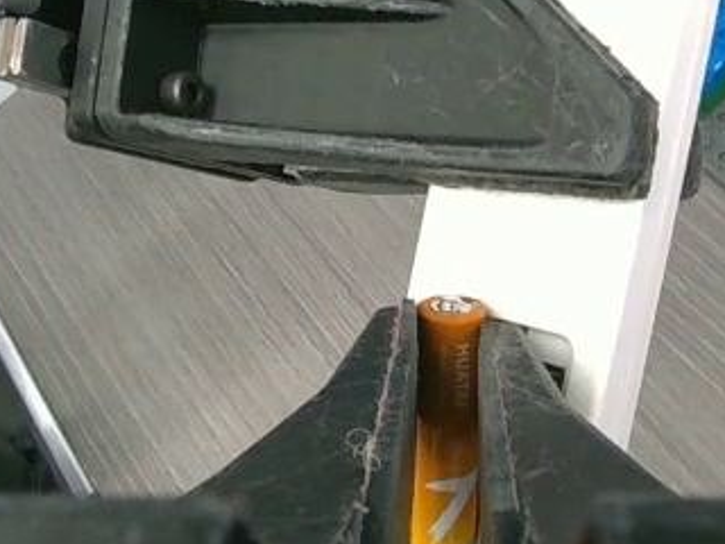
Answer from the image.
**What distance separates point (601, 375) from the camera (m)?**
0.137

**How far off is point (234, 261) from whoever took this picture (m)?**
0.539

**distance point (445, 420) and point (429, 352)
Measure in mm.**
10

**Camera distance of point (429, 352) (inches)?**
5.4

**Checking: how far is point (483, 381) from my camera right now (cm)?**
12.0

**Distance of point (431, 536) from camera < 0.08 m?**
no

